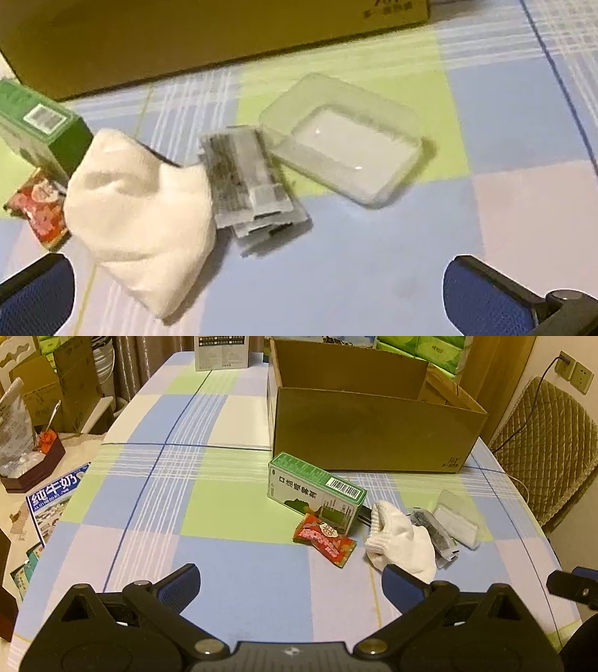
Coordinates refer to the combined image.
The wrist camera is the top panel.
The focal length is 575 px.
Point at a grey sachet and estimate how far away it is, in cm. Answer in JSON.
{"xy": [250, 188], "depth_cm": 31.6}
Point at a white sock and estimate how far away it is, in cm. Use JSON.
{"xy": [147, 214], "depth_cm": 30.9}
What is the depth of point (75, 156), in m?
0.356
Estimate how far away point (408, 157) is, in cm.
33.2
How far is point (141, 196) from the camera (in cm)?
31.6
